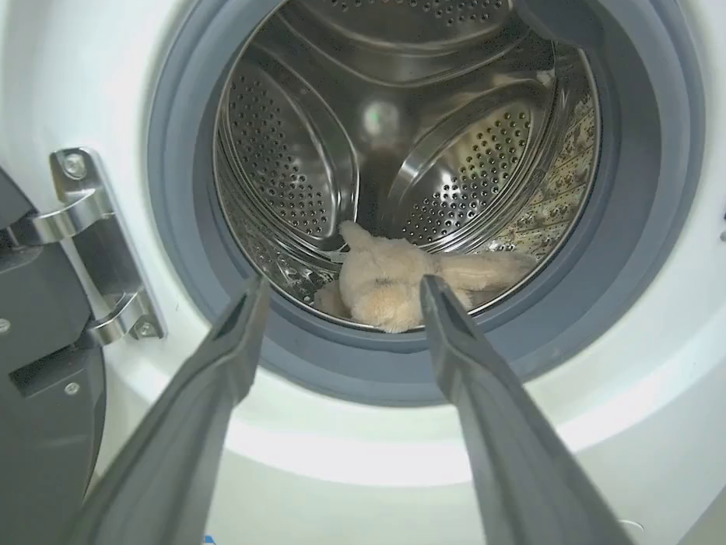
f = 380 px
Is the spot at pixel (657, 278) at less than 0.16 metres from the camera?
Nope.

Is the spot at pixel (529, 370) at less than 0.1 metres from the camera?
Nope.

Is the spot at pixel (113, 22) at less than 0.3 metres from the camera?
Yep.

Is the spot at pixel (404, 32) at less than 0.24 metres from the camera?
Nope.

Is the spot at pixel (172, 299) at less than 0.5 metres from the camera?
Yep.

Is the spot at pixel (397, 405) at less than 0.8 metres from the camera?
Yep.

